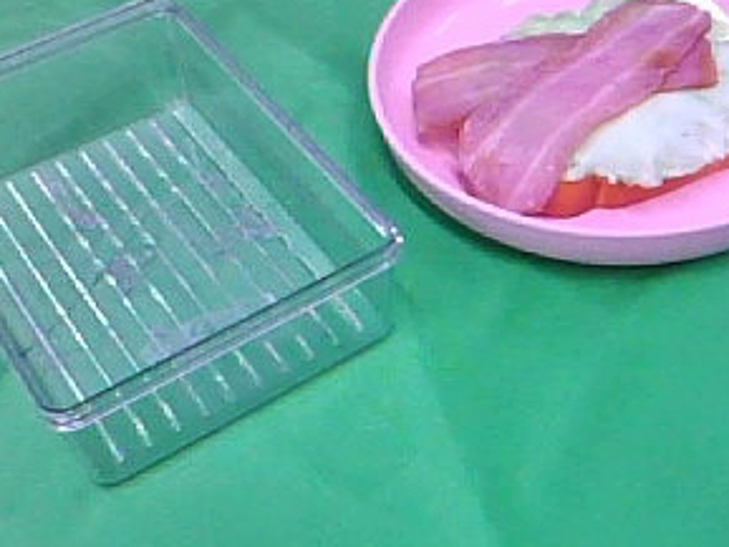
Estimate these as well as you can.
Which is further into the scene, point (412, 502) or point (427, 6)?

It would be point (427, 6).

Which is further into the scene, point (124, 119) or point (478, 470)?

It would be point (124, 119).

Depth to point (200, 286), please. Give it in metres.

I'd estimate 0.491 m.

